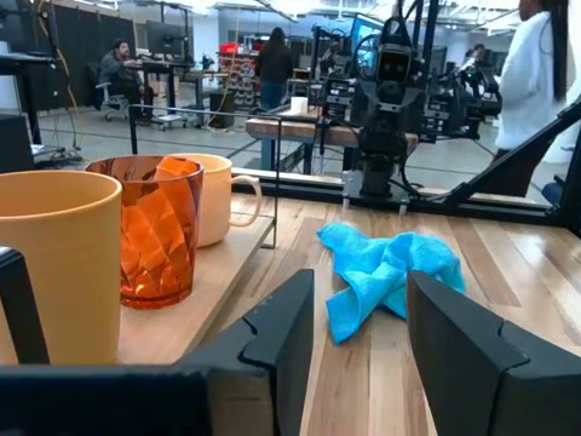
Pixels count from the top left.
**Question:** How far apart are the surface at [68, 317] and the surface at [130, 311] in real space, point to point?
**Answer:** 105mm

**Question:** If you measured straight from the surface at [446, 271] to the surface at [12, 304] with a ruler, what would you get?
**Answer:** 405mm

**Question:** Estimate the camera's range to the surface at [446, 271].
**Answer:** 437mm

